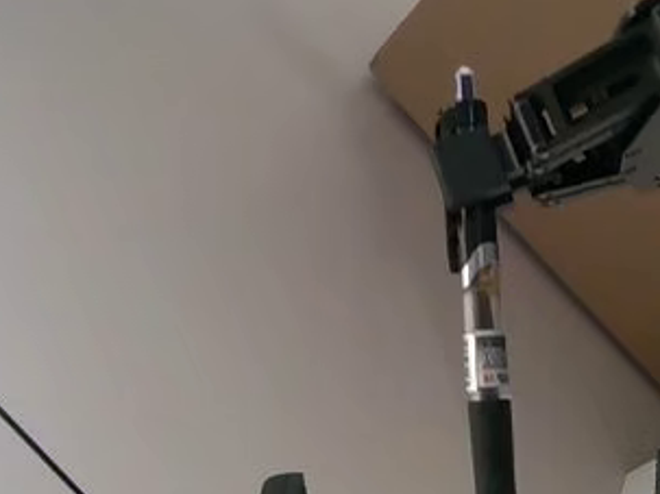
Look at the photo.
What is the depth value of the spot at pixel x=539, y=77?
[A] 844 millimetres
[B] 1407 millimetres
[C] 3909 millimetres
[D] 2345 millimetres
[A]
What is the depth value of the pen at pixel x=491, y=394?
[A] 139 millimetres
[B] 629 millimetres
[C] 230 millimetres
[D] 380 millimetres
[C]
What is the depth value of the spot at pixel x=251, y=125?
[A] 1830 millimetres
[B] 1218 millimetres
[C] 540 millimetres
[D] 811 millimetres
[D]
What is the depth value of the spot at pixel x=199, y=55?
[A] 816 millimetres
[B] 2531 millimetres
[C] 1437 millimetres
[A]
